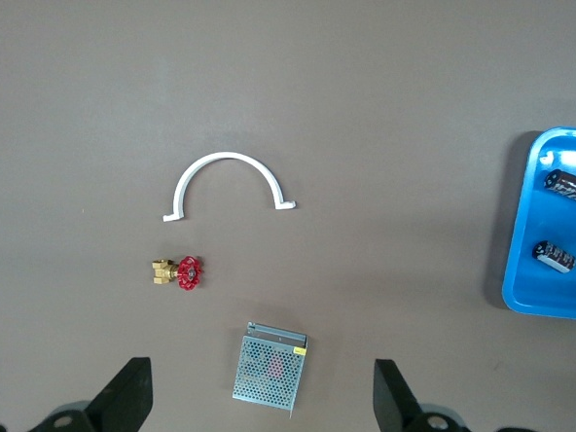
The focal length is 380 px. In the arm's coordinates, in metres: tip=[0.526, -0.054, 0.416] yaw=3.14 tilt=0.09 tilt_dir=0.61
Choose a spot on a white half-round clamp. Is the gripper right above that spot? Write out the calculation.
White half-round clamp: pixel (178, 199)
Going straight down, the gripper lands at: (299, 240)
Error right in the picture ≈ -0.178 m
Error up in the picture ≈ 0.067 m
Picture right, in the arm's axes = (cos(yaw), sin(yaw)) = (cos(3.14), sin(3.14)) = (-1.000, 0.002)
Picture up, in the arm's axes = (-sin(yaw), cos(yaw)) = (-0.002, -1.000)
Move = error right × picture right + error up × picture up = -0.178 × (-1.000, 0.002) + 0.067 × (-0.002, -1.000) = (0.178, -0.067) m
Target = tip + move = (0.526, -0.054) + (0.178, -0.067) = (0.704, -0.121) m
Distance to move = √(0.178² + (-0.067)²) = 0.190 m
Lined up (within 0.02 m)? 0.190 ≥ 0.02, so no
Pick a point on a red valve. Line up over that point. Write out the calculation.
Red valve: pixel (189, 271)
Going straight down, the gripper lands at: (299, 240)
Error right in the picture ≈ -0.165 m
Error up in the picture ≈ -0.041 m
Picture right, in the arm's axes = (cos(yaw), sin(yaw)) = (cos(3.14), sin(3.14)) = (-1.000, 0.002)
Picture up, in the arm's axes = (-sin(yaw), cos(yaw)) = (-0.002, -1.000)
Move = error right × picture right + error up × picture up = -0.165 × (-1.000, 0.002) + (-0.041) × (-0.002, -1.000) = (0.165, 0.041) m
Target = tip + move = (0.526, -0.054) + (0.165, 0.041) = (0.691, -0.013) m
Distance to move = √(0.165² + 0.041²) = 0.170 m
Lined up before the move (within 0.02 m)? 0.170 ≥ 0.02, so no
